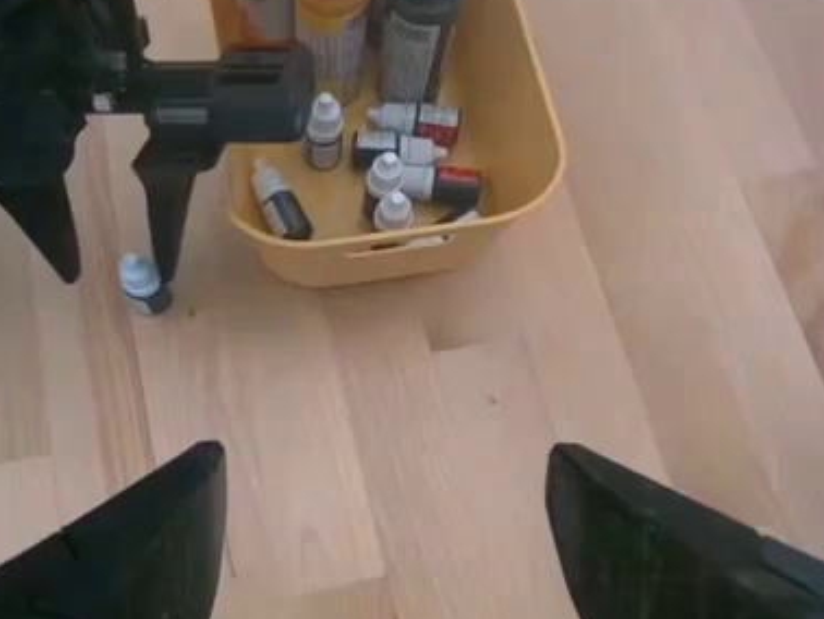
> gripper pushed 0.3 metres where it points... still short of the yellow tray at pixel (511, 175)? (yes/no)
No.
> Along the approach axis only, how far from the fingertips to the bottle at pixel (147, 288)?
221 millimetres forward.
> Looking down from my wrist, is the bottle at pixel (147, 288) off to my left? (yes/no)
Yes.
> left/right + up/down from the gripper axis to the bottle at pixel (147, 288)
98 millimetres left / 29 millimetres down.
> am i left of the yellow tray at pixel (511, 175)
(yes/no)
Yes.
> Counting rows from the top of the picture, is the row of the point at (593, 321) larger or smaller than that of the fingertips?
Smaller.
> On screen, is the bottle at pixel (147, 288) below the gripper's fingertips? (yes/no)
No.
